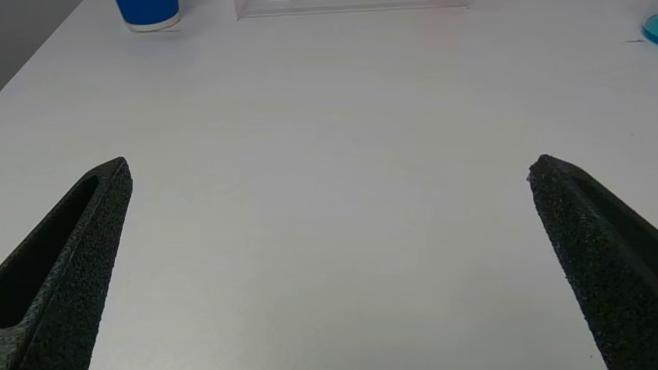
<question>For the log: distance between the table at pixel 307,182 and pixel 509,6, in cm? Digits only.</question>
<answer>32.5</answer>
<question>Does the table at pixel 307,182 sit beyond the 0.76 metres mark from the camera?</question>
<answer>no</answer>
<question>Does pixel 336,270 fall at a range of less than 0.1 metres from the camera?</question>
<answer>no</answer>
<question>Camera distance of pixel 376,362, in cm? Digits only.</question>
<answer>22.6</answer>
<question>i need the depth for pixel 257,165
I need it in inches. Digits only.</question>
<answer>13.2</answer>
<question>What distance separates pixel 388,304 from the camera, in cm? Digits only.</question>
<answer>24.8</answer>
